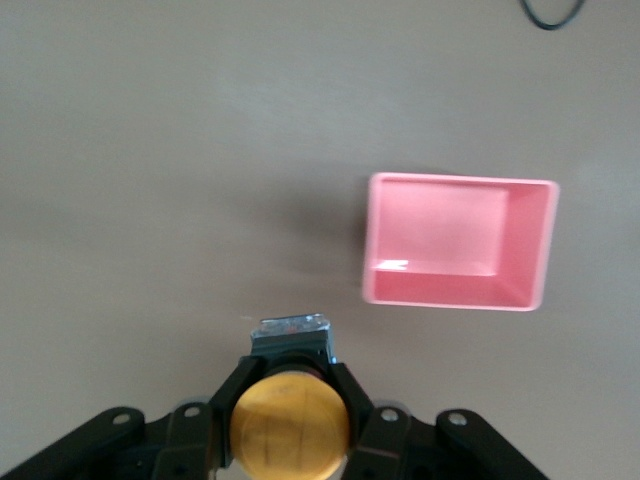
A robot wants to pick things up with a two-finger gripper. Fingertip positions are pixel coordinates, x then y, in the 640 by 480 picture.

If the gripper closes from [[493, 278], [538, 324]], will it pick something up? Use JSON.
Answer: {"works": false, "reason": "slips"}

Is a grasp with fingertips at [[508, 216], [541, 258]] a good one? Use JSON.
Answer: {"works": false, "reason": "slips"}

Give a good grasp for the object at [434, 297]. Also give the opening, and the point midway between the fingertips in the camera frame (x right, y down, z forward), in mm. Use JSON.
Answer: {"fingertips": [[450, 265], [468, 318]], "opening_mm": 55, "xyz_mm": [126, 47, 355]}

